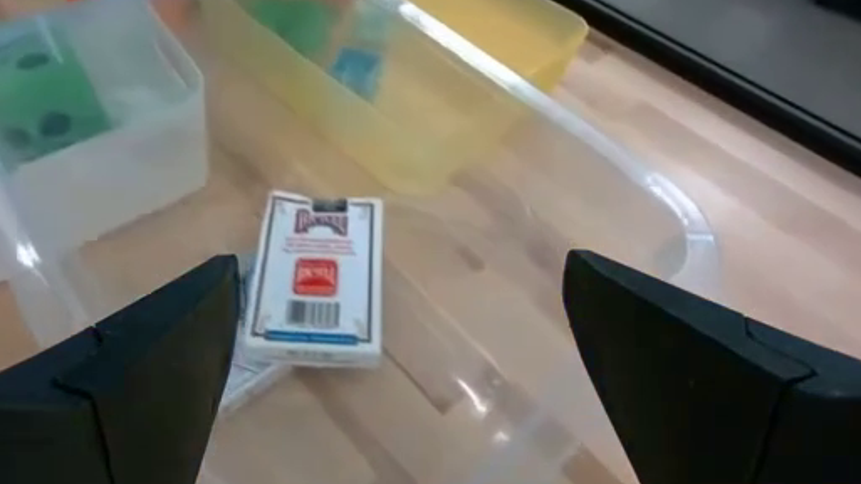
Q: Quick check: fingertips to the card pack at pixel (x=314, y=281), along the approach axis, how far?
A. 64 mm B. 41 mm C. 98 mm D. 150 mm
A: D
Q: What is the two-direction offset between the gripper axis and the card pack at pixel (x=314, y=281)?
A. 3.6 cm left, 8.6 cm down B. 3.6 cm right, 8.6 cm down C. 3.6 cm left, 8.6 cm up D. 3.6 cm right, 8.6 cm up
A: A
